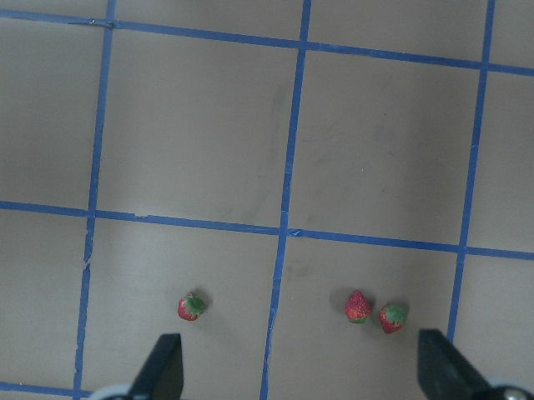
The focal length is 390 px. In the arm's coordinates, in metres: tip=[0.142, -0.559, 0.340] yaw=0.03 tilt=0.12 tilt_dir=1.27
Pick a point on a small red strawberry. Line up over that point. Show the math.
Small red strawberry: pixel (356, 307)
Where the gripper would land: (270, 249)
Gap right in the image ≈ 0.105 m
Gap up in the image ≈ -0.073 m
Image right, in the arm's axes = (cos(yaw), sin(yaw)) = (cos(0.03), sin(0.03)) = (1.000, 0.030)
Image up, in the arm's axes = (-sin(yaw), cos(yaw)) = (-0.030, 1.000)
Move = gap right × image right + gap up × image up = 0.105 × (1.000, 0.030) + (-0.073) × (-0.030, 1.000) = (0.107, -0.070) m
New position = tip + move = (0.142, -0.559) + (0.107, -0.070) = (0.249, -0.629) m
Length of the move = √(0.107² + (-0.070)²) = 0.128 m
Lined up already (within 0.02 m)? 0.128 ≥ 0.02, so no
